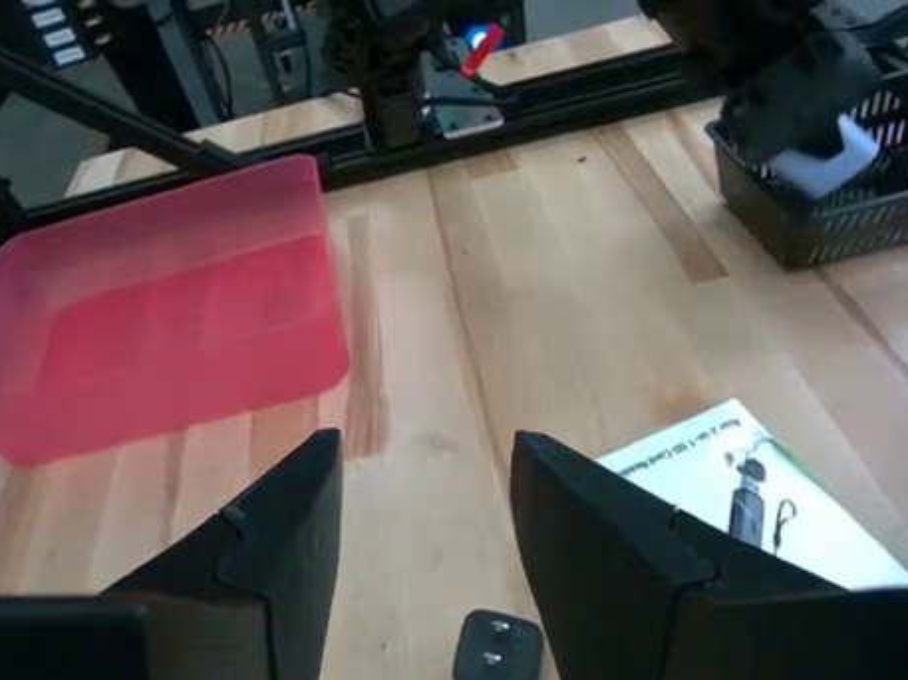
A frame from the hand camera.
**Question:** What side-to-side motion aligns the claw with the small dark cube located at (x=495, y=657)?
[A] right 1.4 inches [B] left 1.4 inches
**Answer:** A

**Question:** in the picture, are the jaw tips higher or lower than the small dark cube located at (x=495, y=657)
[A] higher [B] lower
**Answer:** A

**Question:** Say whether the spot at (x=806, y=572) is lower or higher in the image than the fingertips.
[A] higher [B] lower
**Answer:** B

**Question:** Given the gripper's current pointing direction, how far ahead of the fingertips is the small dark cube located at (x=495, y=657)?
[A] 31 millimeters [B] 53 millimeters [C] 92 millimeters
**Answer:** C

